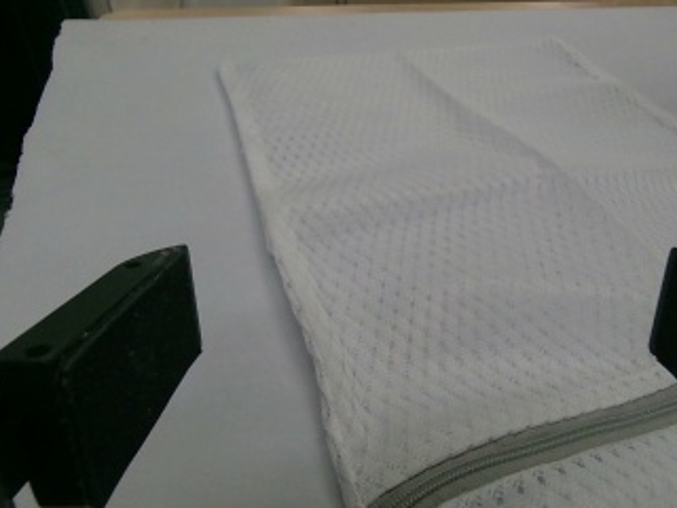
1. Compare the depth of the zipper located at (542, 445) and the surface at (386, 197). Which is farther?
The surface at (386, 197).
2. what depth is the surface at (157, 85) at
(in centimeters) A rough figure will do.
That's 33 centimeters.
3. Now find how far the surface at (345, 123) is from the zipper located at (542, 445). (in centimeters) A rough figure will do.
22 centimeters
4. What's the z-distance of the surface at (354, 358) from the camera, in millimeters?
Roughly 173 millimeters.
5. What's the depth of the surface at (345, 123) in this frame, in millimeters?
Roughly 296 millimeters.
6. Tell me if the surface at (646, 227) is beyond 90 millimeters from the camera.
Yes.
